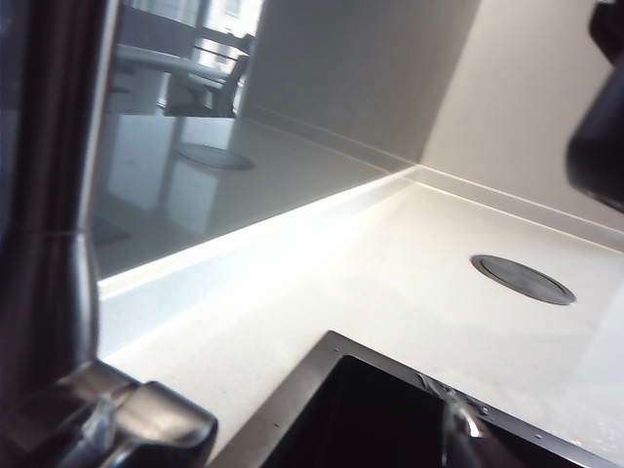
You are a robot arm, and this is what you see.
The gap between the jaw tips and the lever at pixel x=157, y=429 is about 7.0 cm.
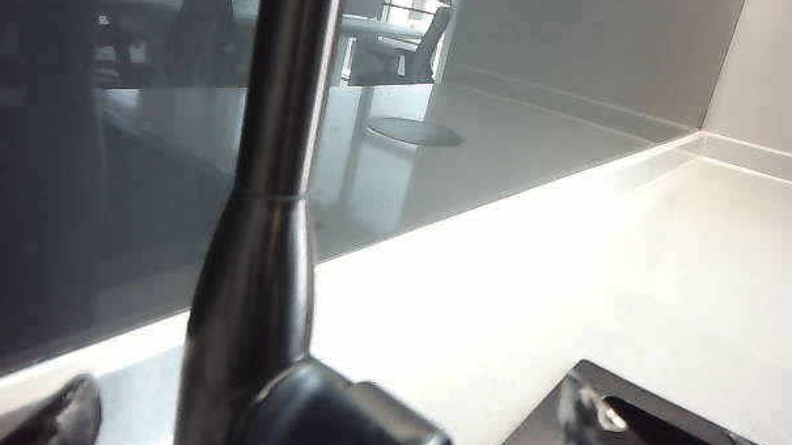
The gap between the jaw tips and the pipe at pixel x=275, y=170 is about 9.3 cm.
